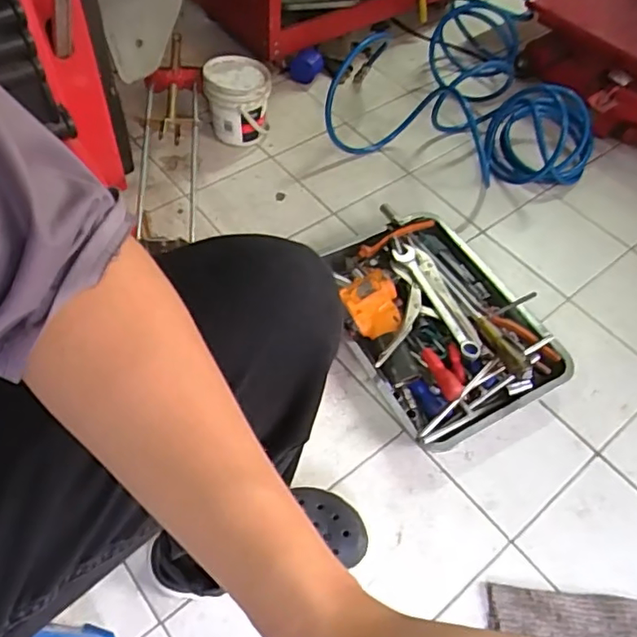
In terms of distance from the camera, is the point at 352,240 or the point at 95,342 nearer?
the point at 95,342

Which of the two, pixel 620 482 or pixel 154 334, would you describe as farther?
pixel 620 482

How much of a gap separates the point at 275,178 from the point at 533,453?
675 mm

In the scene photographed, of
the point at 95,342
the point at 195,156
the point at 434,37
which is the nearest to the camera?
the point at 95,342

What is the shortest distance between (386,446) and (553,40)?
109.6 centimetres

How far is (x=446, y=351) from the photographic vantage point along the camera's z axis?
0.864 metres

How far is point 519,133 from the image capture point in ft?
4.029

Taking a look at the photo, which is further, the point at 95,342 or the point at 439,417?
the point at 439,417

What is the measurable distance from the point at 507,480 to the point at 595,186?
696 mm

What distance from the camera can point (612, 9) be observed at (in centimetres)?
129.0

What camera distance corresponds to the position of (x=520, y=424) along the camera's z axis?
33.25 inches

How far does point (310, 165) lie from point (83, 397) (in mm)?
957

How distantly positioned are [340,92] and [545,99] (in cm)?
44.7

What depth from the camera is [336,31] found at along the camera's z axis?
1338 millimetres

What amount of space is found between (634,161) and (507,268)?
0.480 metres

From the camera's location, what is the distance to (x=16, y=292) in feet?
0.768

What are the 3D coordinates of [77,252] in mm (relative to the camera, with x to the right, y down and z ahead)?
(-108, -29, 254)

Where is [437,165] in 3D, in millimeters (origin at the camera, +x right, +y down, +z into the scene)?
(245, -316, 1175)

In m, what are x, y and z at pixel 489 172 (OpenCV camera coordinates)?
(0.347, -0.298, 1.157)

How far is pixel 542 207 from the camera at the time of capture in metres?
1.138

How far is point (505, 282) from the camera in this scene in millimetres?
1008

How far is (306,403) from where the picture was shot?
367 millimetres

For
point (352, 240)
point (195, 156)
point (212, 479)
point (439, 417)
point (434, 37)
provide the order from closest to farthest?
point (212, 479) → point (439, 417) → point (352, 240) → point (195, 156) → point (434, 37)
